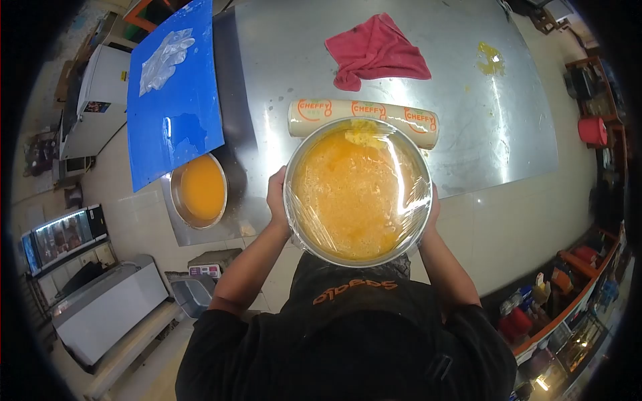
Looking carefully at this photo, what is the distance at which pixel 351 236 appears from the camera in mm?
336

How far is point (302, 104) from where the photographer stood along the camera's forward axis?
1.263 feet

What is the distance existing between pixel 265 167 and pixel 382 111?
0.309m

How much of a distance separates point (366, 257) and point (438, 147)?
0.341 metres

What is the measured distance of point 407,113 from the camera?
370 millimetres

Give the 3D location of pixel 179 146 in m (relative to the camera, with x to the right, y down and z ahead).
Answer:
(-0.376, -0.145, 0.411)

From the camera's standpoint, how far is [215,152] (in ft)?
1.696

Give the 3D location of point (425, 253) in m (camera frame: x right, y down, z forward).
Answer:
(0.182, 0.093, 0.339)

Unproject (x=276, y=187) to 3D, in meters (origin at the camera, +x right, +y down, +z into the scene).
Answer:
(-0.075, -0.024, 0.303)

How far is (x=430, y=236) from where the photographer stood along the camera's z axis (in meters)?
0.321

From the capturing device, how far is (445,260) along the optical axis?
1.021 ft

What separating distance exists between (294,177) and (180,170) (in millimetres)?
405

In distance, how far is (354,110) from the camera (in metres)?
0.376

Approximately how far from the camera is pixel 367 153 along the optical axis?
12.89 inches

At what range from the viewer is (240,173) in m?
0.513

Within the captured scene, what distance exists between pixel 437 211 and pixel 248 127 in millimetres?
478

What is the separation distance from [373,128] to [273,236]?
0.237 metres

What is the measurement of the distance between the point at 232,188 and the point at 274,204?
0.288 metres
